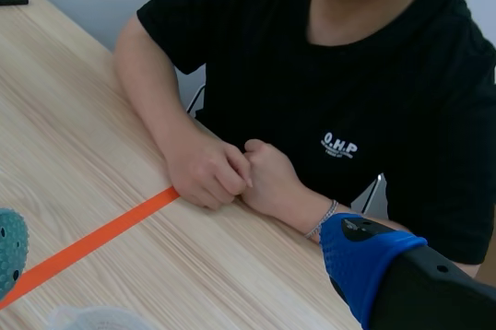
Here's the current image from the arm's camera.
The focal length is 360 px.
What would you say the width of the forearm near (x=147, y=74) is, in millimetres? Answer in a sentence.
That'd be about 84 mm.

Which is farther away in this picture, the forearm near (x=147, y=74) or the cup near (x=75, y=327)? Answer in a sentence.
The more distant is the forearm.

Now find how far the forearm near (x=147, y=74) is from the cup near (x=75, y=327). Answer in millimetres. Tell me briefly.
Estimated: 405 mm.

